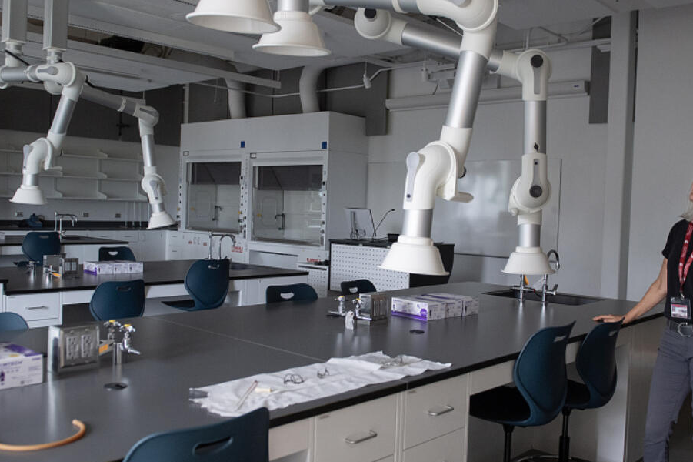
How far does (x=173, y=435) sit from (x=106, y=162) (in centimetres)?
974

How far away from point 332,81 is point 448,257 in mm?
3185

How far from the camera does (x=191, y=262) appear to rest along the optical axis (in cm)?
567

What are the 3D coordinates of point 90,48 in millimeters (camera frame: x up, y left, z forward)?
(1751, 2467, 6442)

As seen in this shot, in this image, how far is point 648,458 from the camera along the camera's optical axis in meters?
2.82

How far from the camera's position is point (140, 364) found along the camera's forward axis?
7.00 ft

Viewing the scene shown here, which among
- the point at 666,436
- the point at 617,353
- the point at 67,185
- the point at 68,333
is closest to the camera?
the point at 68,333

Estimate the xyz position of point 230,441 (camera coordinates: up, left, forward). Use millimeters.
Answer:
(-470, 259, 1470)

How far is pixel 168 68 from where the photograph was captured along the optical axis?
7.28 meters

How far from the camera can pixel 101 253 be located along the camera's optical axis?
575cm

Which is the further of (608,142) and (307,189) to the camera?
(307,189)

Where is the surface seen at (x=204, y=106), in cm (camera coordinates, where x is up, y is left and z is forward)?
(197, 225, 1059)

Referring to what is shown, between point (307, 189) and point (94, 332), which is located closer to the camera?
point (94, 332)

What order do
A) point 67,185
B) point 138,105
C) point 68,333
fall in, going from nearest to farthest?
point 68,333 → point 138,105 → point 67,185

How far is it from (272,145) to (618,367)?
238 inches

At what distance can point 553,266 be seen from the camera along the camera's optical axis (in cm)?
286

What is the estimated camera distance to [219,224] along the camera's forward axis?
10.1 m

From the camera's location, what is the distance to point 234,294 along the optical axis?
5323 mm

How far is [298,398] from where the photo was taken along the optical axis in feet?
5.89

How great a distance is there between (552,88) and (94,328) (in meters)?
5.57

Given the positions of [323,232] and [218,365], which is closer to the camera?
[218,365]

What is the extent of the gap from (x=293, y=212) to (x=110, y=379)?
693cm

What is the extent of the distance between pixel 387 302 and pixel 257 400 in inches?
57.6
